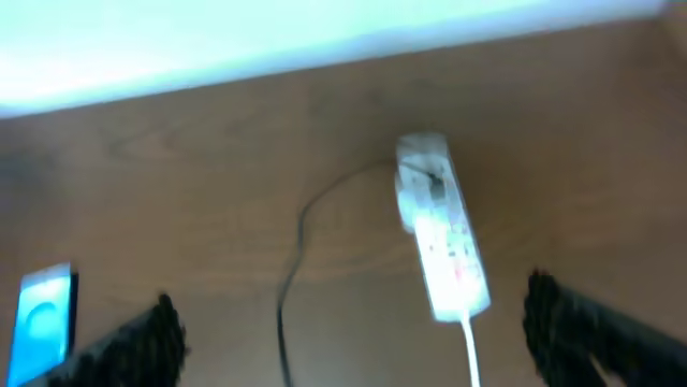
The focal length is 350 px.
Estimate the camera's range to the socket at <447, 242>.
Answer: Approximately 40.7cm.
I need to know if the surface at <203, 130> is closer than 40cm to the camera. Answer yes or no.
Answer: no
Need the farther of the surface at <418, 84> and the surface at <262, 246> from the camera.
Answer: Probably the surface at <418, 84>.
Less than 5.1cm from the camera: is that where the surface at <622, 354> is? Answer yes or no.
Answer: no
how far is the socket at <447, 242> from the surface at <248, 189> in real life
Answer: My estimate is 27.7cm.
